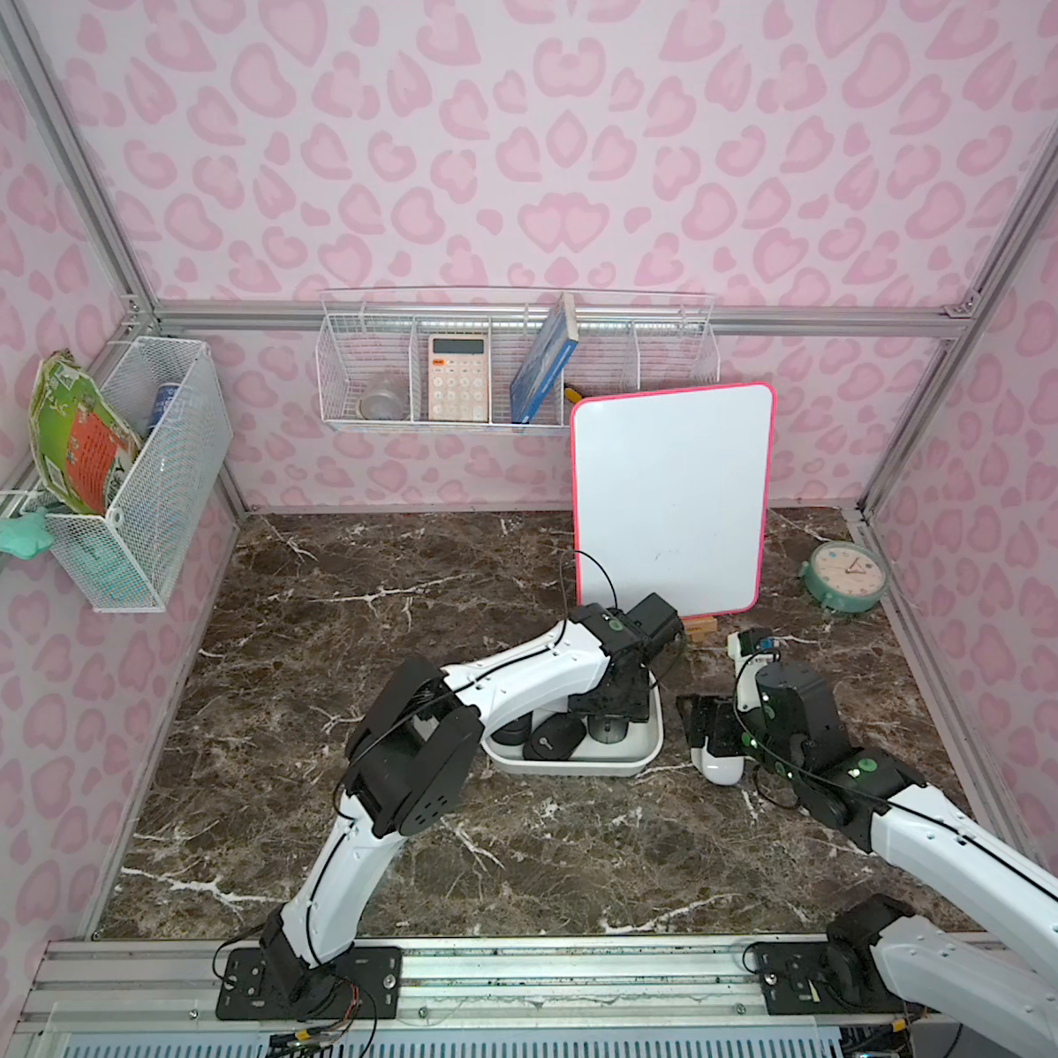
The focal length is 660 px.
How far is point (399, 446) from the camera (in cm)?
117.3
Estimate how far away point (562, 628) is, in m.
0.662
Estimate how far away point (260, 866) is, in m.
0.839
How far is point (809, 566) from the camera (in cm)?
109.7
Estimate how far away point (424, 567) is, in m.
1.151
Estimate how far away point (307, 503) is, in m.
1.270
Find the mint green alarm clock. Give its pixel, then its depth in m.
(842, 578), 1.090 m
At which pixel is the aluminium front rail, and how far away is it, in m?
(175, 986), 0.766 m
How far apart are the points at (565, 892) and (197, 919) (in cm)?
44.8
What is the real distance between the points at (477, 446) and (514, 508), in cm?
14.8
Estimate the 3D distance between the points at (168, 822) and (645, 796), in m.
0.635
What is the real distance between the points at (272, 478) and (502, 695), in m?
0.831
